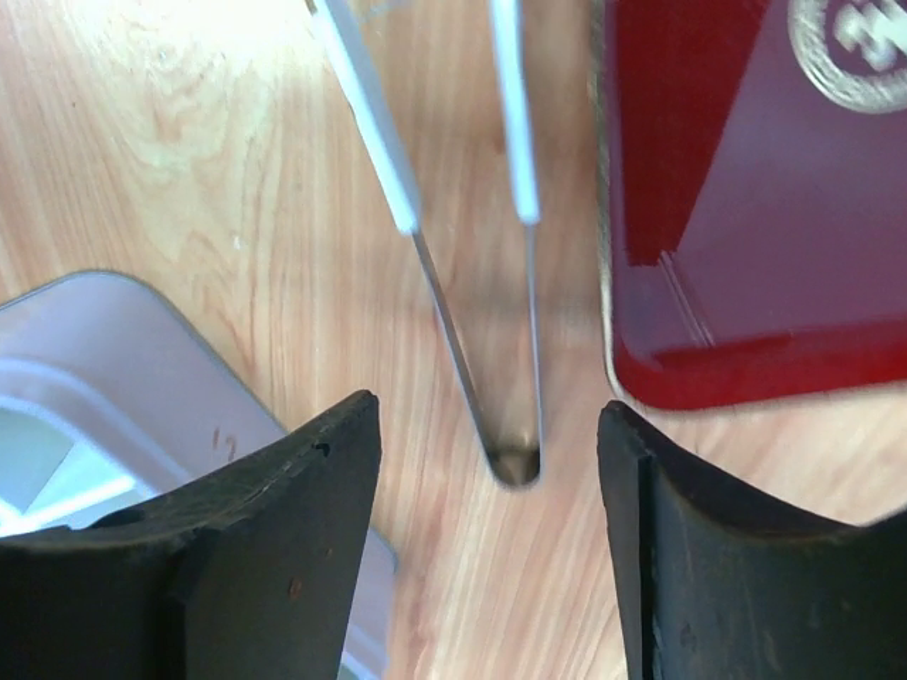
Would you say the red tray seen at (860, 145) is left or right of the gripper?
right
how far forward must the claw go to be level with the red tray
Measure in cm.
7.3 centimeters
